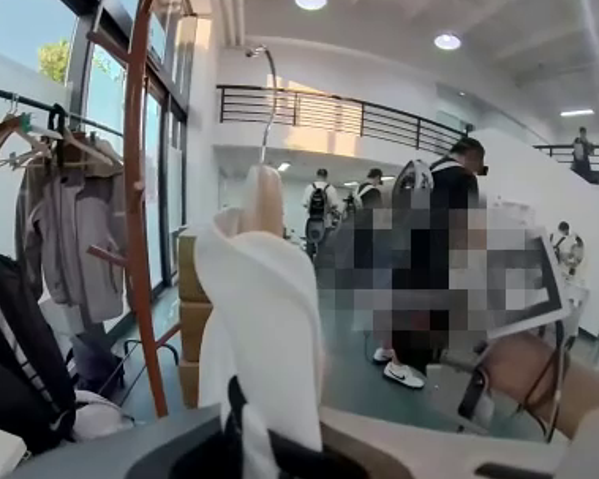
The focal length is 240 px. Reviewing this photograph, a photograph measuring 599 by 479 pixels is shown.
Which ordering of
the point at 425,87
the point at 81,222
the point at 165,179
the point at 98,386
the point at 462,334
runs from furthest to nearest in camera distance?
the point at 425,87
the point at 165,179
the point at 98,386
the point at 81,222
the point at 462,334

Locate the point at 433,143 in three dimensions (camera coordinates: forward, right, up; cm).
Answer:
(555.4, 327.6, 240.7)

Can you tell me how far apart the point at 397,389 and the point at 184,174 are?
398.4 cm

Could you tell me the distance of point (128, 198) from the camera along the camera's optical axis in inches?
14.66

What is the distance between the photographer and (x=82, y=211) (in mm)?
765

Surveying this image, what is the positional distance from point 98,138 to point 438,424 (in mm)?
2428

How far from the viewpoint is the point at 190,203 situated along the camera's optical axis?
3.743 meters

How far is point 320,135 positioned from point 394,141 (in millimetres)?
1772

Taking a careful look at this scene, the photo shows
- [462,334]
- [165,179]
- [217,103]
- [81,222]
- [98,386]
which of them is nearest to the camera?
[462,334]

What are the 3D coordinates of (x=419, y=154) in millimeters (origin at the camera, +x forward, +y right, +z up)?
(5590, 2889, 2098)

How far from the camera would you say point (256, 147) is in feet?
16.256

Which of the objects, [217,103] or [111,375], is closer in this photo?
[111,375]

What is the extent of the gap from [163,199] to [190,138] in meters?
1.402

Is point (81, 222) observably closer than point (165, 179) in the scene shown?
Yes

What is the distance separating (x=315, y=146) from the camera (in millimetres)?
5115

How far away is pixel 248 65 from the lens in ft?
15.110

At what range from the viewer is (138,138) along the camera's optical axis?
364 mm

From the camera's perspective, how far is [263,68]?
15.416ft

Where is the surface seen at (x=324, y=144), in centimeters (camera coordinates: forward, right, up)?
(514.2, 56.4, 203.9)

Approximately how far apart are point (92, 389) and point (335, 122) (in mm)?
5782

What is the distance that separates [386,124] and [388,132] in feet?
0.589

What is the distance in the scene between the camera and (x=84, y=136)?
2.289ft
